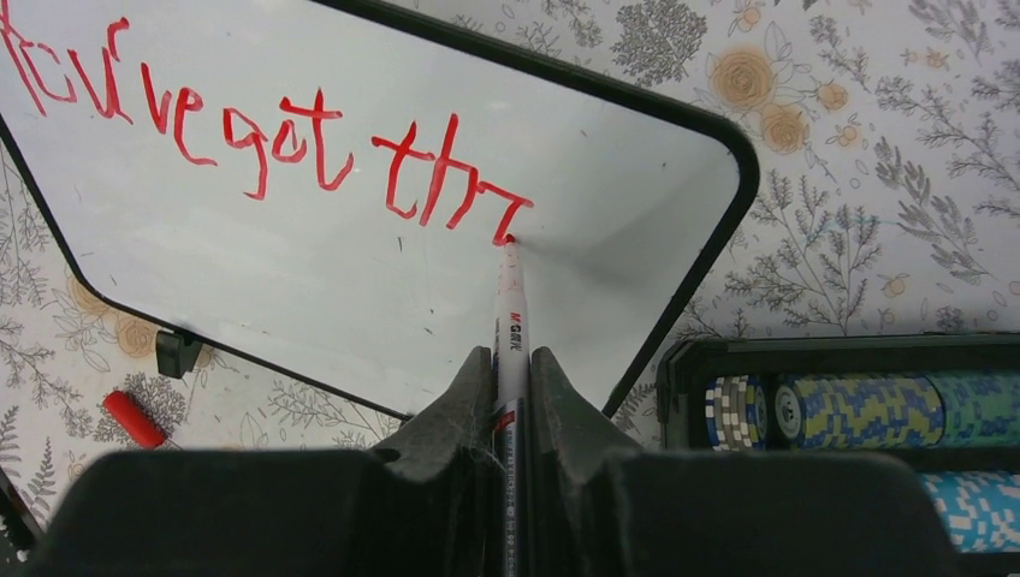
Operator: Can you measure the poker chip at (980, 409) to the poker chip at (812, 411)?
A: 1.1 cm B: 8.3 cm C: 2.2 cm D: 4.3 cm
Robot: B
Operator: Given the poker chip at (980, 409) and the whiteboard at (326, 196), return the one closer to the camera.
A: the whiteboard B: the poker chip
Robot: A
